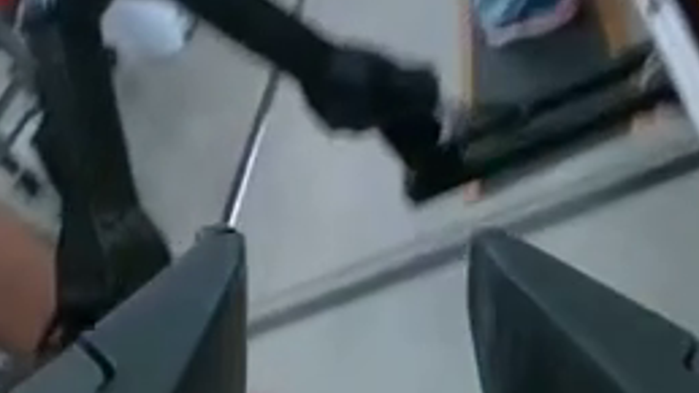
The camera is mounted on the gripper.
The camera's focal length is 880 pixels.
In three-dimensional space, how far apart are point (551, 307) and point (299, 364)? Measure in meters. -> 2.19m
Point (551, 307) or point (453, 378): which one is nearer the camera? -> point (551, 307)
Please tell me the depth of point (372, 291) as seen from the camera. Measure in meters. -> 2.27m
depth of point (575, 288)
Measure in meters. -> 0.09m
